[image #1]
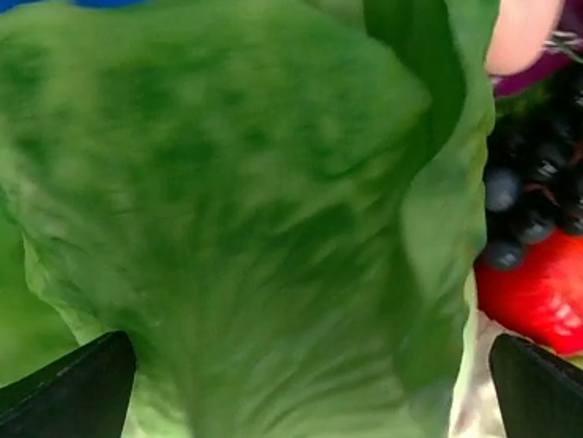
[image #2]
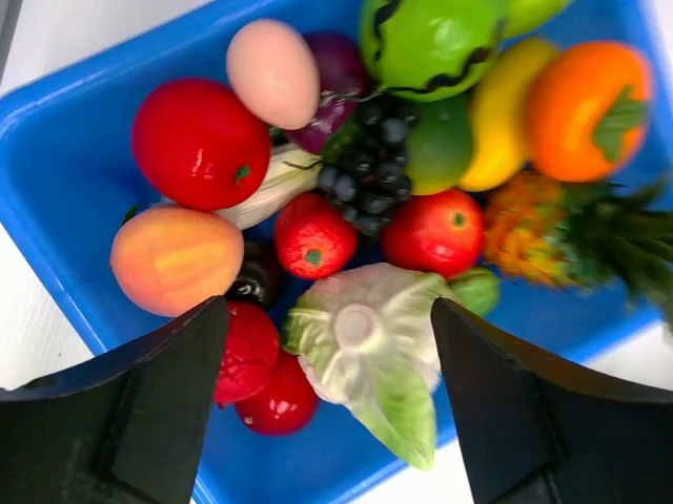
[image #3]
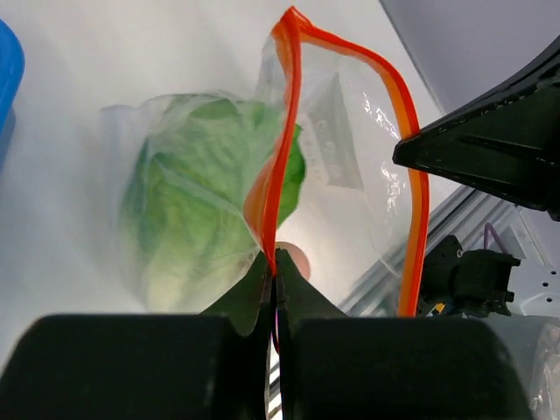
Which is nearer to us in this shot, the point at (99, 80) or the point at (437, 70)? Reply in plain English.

The closer one is the point at (99, 80).

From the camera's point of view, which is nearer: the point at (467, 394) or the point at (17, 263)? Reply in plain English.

Closer: the point at (467, 394)

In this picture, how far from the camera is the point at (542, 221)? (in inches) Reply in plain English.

26.9 inches, roughly.

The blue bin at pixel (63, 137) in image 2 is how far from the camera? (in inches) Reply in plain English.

Its depth is about 9.0 inches.

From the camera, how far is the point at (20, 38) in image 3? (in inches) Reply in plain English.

14.8 inches.

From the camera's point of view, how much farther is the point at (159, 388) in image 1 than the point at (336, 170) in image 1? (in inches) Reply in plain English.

0.8 inches behind.

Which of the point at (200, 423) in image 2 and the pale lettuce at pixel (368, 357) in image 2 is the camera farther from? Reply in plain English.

The pale lettuce at pixel (368, 357) in image 2, I'd say.

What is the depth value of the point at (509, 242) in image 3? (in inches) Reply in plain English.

26.8 inches.

